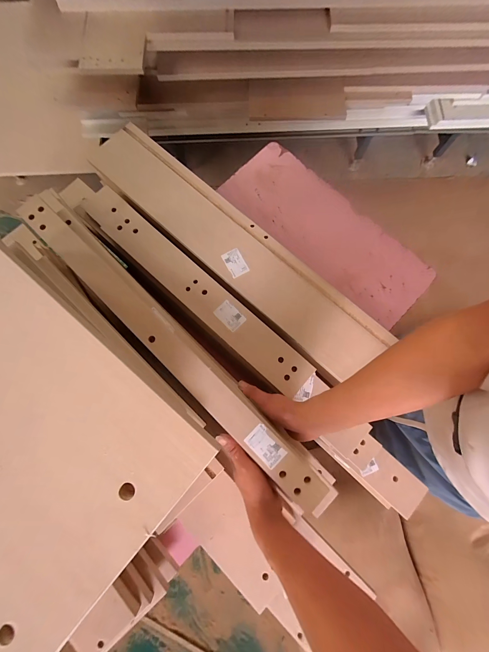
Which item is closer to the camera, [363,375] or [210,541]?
[363,375]

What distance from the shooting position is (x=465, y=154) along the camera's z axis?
5.053ft

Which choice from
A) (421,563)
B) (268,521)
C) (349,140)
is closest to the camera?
(268,521)

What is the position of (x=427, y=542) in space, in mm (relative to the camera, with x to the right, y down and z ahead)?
(646, 764, 922)

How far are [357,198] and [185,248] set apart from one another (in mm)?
1403

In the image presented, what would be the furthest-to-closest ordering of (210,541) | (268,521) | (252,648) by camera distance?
(252,648), (210,541), (268,521)

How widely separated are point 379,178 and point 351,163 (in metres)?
0.185

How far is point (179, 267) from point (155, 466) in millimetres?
429

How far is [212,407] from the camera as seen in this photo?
40.6 cm

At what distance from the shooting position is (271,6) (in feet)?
2.908

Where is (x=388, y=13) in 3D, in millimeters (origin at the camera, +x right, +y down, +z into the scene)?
(472, -1023, 856)

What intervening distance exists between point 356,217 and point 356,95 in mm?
679

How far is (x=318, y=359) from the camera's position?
20.32 inches

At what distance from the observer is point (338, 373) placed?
1.664ft

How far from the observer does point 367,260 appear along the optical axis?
2.268 feet

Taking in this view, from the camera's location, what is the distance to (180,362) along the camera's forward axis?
42.3 centimetres

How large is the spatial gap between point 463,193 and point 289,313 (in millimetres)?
1767

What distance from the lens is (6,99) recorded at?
1.024 m

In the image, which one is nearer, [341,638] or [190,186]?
[341,638]

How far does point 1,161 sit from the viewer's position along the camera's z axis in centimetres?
119.8

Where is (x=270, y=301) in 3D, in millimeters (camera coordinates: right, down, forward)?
(53, -51, 536)

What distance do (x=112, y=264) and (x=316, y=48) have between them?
1.041 metres

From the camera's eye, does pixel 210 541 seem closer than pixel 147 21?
Yes
